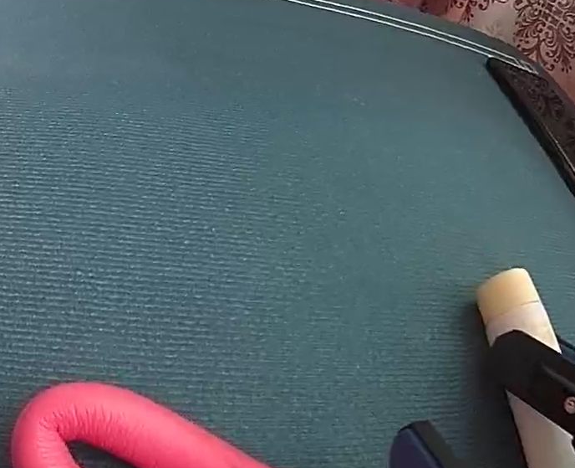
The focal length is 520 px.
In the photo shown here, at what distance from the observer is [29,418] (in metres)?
0.092

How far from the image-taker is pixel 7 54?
210mm

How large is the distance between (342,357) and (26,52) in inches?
7.85

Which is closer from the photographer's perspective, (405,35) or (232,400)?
(232,400)

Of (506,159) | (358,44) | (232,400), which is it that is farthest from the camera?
(358,44)

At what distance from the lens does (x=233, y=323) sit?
0.150m

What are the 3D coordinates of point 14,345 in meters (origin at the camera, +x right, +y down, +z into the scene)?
(-0.072, 0.030, 0.121)

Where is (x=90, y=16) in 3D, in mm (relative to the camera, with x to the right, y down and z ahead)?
(-104, -125, 255)

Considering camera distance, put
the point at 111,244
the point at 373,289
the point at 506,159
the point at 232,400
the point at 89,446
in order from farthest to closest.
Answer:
1. the point at 506,159
2. the point at 373,289
3. the point at 111,244
4. the point at 232,400
5. the point at 89,446

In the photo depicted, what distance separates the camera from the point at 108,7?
26.7 cm

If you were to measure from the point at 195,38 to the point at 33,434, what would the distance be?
0.758 feet

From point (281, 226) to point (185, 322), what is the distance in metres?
0.056

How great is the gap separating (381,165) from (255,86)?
0.072m

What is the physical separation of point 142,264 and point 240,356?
42 mm

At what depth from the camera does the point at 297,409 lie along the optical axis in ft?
0.451

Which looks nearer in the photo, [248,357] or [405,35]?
[248,357]

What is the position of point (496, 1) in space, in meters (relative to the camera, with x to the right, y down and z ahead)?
(0.212, -0.224, 0.435)

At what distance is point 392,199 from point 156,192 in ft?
0.327

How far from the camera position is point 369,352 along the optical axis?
159 mm

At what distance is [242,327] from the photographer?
0.492 feet

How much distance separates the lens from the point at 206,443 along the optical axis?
0.351ft

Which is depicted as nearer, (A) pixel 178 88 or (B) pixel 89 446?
(B) pixel 89 446

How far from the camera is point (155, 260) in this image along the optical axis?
0.512ft
